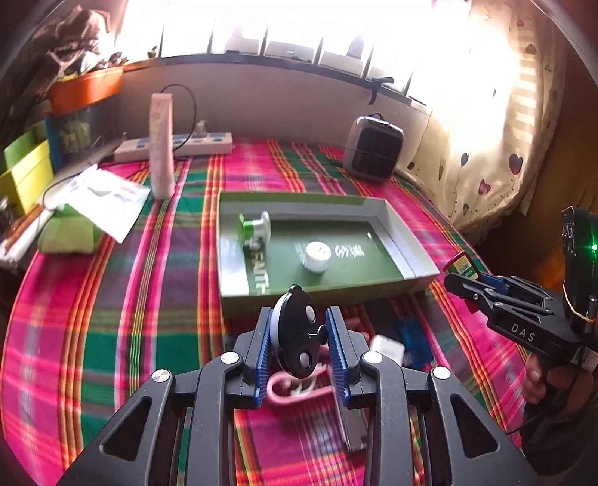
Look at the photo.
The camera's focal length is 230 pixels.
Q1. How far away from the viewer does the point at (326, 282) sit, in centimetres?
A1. 23.6 centimetres

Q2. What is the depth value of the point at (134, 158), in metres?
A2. 0.342 metres

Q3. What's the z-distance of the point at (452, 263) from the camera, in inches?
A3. 7.1 inches

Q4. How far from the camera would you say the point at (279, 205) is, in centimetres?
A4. 28.9 centimetres

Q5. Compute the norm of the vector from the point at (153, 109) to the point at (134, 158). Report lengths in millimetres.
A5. 204 millimetres

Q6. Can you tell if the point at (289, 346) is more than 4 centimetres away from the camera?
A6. yes

